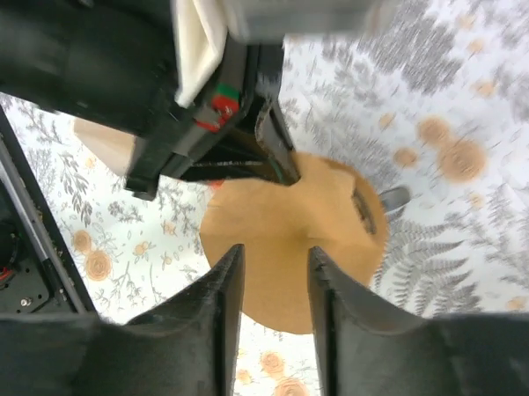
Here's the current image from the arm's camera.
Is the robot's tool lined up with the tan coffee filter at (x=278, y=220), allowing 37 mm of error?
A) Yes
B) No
B
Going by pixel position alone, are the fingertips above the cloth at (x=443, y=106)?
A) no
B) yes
A
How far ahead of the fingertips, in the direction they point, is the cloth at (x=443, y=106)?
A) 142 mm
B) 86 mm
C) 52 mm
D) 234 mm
D
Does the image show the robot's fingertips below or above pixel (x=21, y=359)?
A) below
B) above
B
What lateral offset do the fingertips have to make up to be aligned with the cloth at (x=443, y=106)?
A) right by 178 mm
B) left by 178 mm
A
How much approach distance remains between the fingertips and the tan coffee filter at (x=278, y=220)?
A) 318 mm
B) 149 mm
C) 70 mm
C
